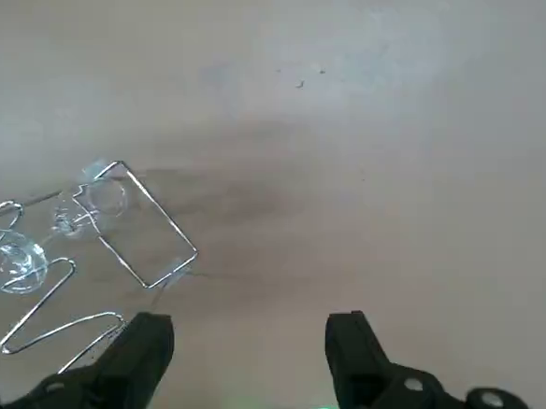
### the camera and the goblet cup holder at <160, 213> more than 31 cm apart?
yes

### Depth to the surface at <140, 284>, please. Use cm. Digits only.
62.8

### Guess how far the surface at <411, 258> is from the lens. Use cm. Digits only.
59.1

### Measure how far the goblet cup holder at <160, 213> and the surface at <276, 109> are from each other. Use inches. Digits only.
9.8

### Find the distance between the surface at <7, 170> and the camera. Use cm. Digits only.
58.2

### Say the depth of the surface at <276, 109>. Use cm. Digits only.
53.6

